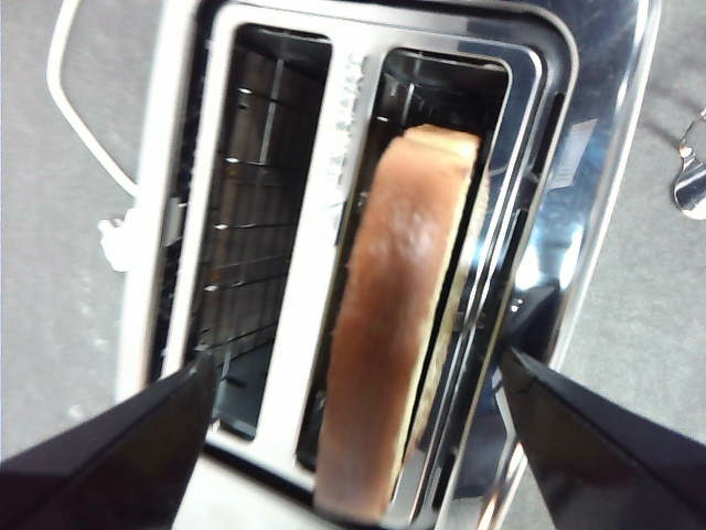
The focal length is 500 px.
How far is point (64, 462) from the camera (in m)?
0.080
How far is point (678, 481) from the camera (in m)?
0.071
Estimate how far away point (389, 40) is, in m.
0.143
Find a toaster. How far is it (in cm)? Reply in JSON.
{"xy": [278, 104], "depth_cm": 19.7}
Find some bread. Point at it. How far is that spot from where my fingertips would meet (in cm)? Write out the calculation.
Where the fingertips would meet: at (361, 367), depth ≈ 13.3 cm
Bread: at (400, 254), depth ≈ 10.3 cm
Ahead = object depth − fingertip depth = 10.3 − 13.3 = -3.0 cm
Right of the fingertips ≈ 0.8 cm
Down from the fingertips ≈ -2.9 cm
Distance = √(ahead² + right² + down²) = √((-3.0)² + 0.8² + (-2.9)²) = 4.2 cm
